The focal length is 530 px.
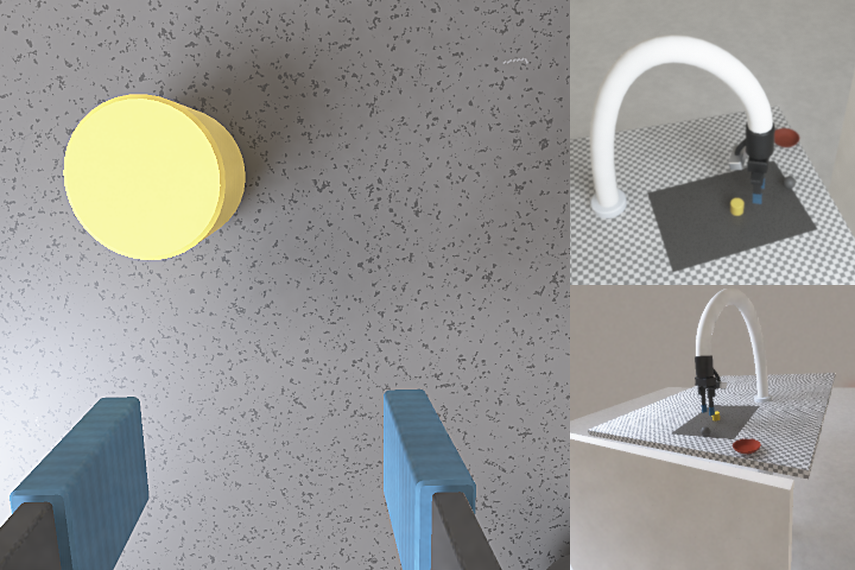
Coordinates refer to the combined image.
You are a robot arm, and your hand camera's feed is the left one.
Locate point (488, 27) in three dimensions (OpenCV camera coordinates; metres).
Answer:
(0.048, -0.062, 0.125)

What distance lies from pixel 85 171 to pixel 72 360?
0.07 metres

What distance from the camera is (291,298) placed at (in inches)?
5.66

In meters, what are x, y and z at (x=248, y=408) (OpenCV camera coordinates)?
(-0.010, 0.035, 0.152)

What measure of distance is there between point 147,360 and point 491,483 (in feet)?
0.34

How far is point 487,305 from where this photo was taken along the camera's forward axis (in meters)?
0.14

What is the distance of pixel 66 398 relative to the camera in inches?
6.09

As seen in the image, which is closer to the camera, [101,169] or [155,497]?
[101,169]

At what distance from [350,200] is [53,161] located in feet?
0.25

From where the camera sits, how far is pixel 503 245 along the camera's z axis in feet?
0.45

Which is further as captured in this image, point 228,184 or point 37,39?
point 37,39

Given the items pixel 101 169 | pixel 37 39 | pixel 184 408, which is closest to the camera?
pixel 101 169

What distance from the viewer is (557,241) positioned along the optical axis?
136 mm

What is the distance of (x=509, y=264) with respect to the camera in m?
0.14

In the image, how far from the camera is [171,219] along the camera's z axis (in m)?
0.11

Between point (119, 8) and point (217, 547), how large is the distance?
0.497 ft

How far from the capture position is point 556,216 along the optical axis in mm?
134

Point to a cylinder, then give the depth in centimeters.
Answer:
[152,175], 10.8 centimeters
